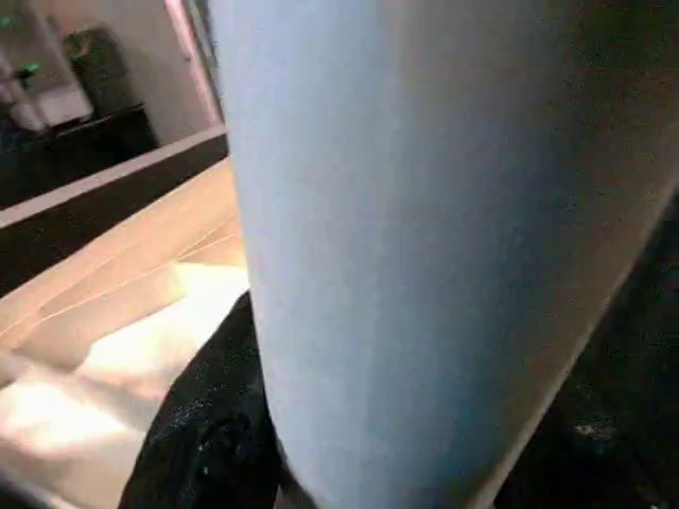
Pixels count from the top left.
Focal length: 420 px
1. Range to pixel (568, 409)? [centimetres]
Around 7.5 centimetres.
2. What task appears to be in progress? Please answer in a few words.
Unclear; possibly handling a blue-grey object
3. Is it more than 4.8 centimetres from the camera to pixel (226, 446)?
Yes.
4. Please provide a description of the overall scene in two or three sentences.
A large, smooth, blue-grey object with a rounded, tapering form dominates the view. To its left is a brightly lit, cream-coloured surface with folds or panels, bordered by a dark band and a pale edge. Dark shapes appear beside the large object, and the background at the upper left is blurred with small green spots.
5. Estimate depth: the point near (425, 244). [centimetres]
Around 4.5 centimetres.
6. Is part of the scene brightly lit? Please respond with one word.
Yes
7. How far back from the lens is pixel (556, 82)? [centimetres]
Around 3.6 centimetres.
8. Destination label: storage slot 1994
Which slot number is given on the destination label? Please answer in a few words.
Slot 1994
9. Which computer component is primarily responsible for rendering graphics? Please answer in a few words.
The graphics processing unit (GPU)
